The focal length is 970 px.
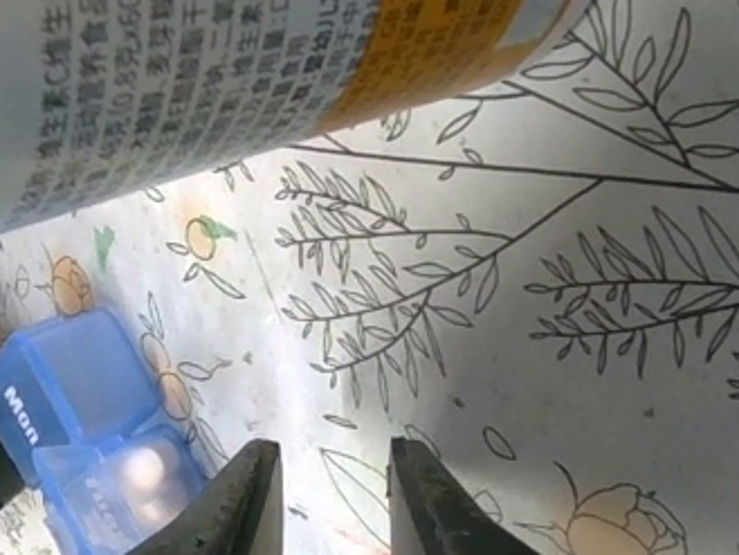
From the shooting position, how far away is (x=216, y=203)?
0.563 feet

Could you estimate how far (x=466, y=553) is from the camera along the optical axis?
95 mm

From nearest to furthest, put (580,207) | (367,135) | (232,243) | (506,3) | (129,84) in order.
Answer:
1. (129,84)
2. (506,3)
3. (580,207)
4. (367,135)
5. (232,243)

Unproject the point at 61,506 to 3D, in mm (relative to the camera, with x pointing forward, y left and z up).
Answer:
(205, 67, -50)

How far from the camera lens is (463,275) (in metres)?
0.136

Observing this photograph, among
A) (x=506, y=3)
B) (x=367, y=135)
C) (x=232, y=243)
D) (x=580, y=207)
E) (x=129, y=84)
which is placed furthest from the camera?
(x=232, y=243)

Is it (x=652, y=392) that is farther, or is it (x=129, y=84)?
(x=652, y=392)

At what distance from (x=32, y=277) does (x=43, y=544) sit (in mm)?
100

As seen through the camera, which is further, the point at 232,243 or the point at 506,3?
the point at 232,243

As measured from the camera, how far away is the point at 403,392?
0.499 feet

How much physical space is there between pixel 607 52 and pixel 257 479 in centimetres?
6.6

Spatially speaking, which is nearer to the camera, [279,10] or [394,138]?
[279,10]

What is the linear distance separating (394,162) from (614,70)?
37 millimetres

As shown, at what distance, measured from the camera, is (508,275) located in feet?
0.428

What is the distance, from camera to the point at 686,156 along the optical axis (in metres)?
0.108

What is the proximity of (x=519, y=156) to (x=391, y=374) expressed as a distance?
0.045 meters

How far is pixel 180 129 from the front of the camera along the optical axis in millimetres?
74

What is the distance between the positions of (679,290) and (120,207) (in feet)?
0.392

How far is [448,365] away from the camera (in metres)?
0.143

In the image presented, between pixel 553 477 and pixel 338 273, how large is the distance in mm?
46

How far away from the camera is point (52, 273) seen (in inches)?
8.87

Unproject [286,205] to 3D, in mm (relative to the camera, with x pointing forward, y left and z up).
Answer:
(158, 14, 11)

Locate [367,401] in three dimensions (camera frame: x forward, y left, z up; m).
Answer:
(0.159, 0.001, -0.021)
